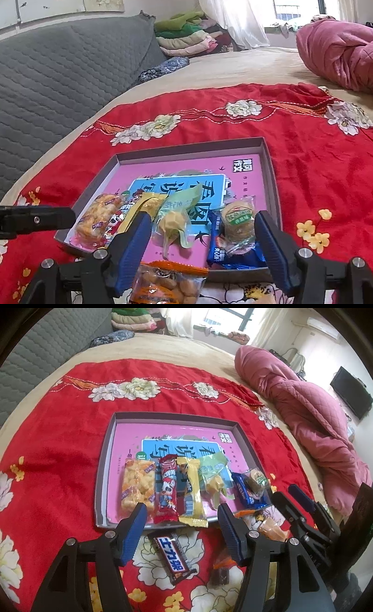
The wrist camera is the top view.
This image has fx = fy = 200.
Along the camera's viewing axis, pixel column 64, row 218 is 5 in out.
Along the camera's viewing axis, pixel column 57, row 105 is 29 in out.
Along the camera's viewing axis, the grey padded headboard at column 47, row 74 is 27 in out.
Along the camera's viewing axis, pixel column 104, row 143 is 21 in out.
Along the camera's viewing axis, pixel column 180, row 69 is 50 in out.
